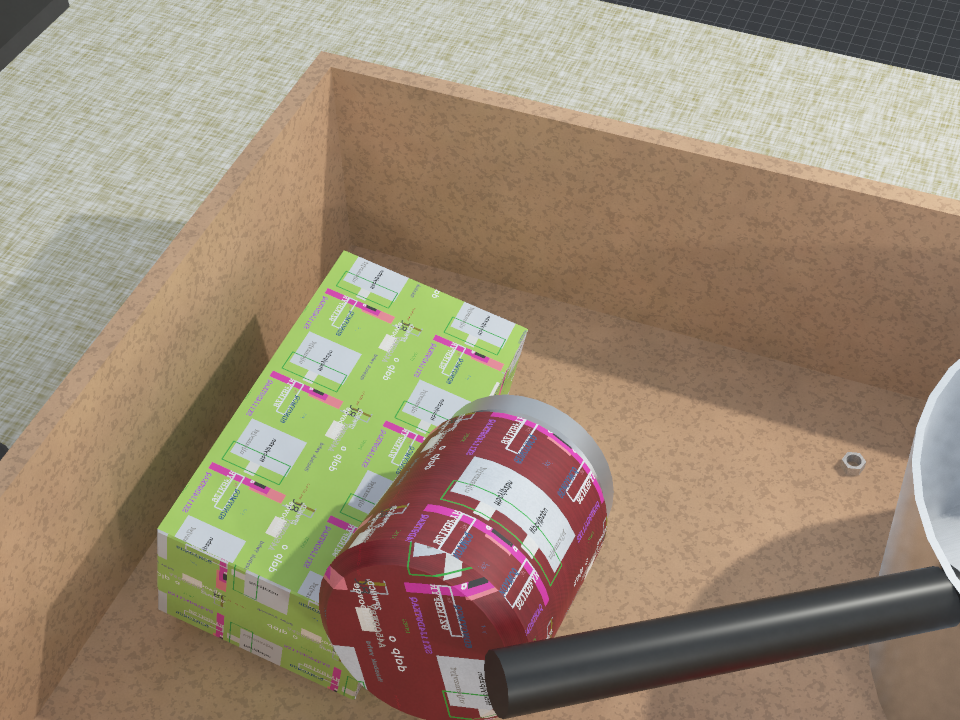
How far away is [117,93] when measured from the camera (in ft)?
2.98

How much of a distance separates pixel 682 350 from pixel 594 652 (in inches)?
11.79

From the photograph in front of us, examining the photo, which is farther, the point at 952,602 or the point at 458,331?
the point at 458,331

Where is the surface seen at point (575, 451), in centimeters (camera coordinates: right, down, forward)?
(3.6, 3.5, 57.1)

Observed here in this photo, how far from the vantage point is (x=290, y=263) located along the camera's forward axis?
0.74 metres

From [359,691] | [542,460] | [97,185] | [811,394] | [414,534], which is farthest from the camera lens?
[97,185]

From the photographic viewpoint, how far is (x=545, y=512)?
53.5 cm

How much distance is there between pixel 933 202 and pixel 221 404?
33.5 cm

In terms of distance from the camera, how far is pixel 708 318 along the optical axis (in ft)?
2.45

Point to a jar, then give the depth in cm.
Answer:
(468,555), 50.2 cm

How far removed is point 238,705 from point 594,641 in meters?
0.21

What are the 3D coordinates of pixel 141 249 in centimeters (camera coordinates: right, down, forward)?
(-18.3, -6.0, 81.7)

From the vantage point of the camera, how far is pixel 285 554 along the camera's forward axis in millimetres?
589

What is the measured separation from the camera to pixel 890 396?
0.73 m

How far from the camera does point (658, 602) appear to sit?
2.147ft

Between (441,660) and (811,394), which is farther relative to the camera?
(811,394)

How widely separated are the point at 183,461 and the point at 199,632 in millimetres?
83

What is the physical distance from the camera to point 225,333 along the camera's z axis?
69.4cm
